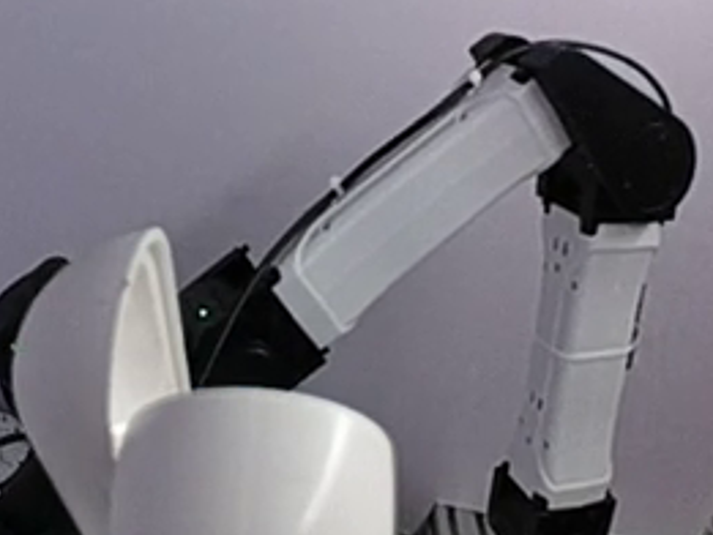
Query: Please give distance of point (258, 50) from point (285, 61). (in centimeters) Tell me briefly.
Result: That's roughly 2.5 cm.
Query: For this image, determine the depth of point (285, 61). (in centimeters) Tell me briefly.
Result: Around 76.9 cm.
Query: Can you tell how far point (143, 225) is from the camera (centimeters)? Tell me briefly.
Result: I'd estimate 80.1 cm.
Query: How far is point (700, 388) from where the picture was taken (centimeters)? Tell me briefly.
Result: 83.6 cm from the camera.
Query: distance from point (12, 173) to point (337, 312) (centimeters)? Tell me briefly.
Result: The distance is about 43.8 cm.
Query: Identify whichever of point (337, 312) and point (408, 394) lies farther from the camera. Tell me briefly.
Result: Point (408, 394) is the farther one.
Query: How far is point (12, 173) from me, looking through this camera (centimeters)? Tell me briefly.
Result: I'd say 79.0 cm.
